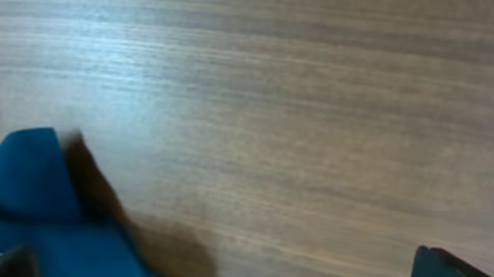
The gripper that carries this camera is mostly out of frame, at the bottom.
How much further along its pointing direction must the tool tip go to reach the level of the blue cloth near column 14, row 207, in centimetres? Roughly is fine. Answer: 18 centimetres
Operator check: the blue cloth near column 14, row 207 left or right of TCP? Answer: left
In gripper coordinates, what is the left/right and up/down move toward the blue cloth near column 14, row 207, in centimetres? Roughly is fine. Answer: 16 centimetres to the left; 12 centimetres down
